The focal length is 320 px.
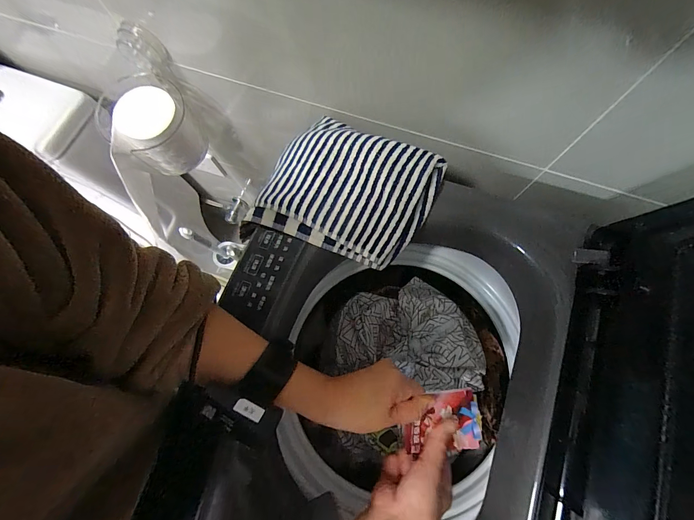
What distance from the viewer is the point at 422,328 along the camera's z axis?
526 mm

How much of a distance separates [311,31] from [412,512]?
516 mm

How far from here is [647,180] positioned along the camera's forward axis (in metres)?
0.362

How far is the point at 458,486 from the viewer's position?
433mm

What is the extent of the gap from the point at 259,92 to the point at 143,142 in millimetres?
189

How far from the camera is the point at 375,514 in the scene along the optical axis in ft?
0.962

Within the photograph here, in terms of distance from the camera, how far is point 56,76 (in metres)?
0.624

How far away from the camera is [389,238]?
1.279 feet

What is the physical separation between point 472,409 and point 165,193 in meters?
1.019

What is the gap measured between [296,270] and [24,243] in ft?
0.751

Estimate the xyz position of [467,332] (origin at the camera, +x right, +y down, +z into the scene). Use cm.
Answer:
(20.1, 11.9, 53.4)

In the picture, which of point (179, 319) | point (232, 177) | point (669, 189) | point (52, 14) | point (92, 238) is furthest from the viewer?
point (232, 177)

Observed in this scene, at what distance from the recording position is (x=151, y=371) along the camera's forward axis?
266mm

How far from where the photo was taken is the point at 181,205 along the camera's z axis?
1037mm

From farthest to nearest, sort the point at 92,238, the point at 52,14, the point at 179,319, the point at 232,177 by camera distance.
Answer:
1. the point at 232,177
2. the point at 52,14
3. the point at 179,319
4. the point at 92,238

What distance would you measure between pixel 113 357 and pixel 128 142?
36.8 cm

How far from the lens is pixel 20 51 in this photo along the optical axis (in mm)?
592

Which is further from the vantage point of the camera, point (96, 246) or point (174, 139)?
point (174, 139)

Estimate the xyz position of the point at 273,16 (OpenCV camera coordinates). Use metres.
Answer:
(-0.086, -0.291, 0.380)

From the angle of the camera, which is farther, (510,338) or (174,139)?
(174,139)

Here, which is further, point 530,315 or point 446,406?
point 530,315

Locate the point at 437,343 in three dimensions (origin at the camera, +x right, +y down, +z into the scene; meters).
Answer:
(0.143, 0.131, 0.509)

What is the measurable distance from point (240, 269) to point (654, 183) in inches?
19.55
